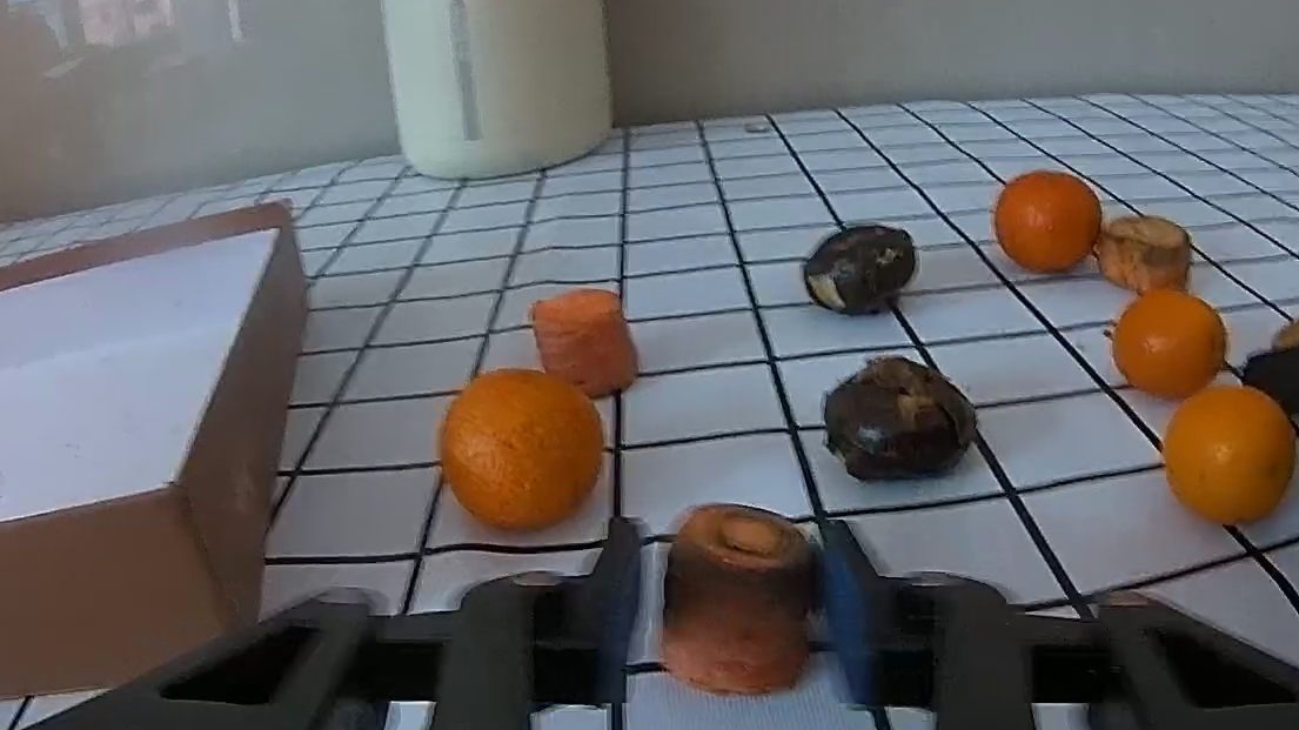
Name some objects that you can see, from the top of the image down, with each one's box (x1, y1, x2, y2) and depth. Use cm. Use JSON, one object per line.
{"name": "orange fruit", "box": [993, 170, 1102, 273], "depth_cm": 30.2}
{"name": "light brown food chunk", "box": [1096, 215, 1192, 294], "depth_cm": 28.6}
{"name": "dark brown mushroom", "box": [803, 225, 917, 315], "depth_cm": 28.2}
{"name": "orange fruit", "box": [1112, 289, 1227, 400], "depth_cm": 22.1}
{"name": "dark brown mushroom", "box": [824, 357, 977, 481], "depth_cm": 20.0}
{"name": "orange fruit", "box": [438, 369, 604, 531], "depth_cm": 18.7}
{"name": "orange fruit", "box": [1164, 384, 1297, 525], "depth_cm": 16.8}

